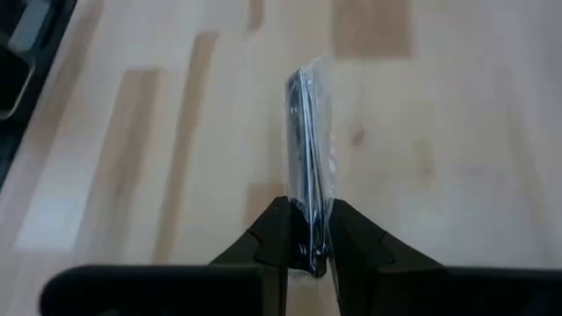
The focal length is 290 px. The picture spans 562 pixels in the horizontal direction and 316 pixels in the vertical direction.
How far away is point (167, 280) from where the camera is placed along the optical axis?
0.114 feet

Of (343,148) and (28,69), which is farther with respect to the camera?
(28,69)

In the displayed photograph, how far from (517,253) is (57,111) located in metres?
0.252

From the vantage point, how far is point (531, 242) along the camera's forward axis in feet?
0.387

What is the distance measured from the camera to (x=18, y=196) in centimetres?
15.6

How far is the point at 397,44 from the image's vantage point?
0.528 ft

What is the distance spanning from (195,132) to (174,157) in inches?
0.70

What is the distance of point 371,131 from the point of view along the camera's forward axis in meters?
0.144

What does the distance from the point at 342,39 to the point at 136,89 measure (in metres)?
0.127

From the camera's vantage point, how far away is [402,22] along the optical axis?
16.6cm

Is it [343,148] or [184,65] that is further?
[184,65]

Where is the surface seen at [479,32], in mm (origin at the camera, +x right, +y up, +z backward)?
(110, 70, -157)

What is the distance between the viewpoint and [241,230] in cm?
13.4

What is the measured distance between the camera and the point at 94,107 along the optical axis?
17.1cm

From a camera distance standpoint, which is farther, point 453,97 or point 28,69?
point 28,69

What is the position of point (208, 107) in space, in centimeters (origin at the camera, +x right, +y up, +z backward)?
(-4.1, 2.9, -16.1)

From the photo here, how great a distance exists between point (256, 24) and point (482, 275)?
17.9 centimetres
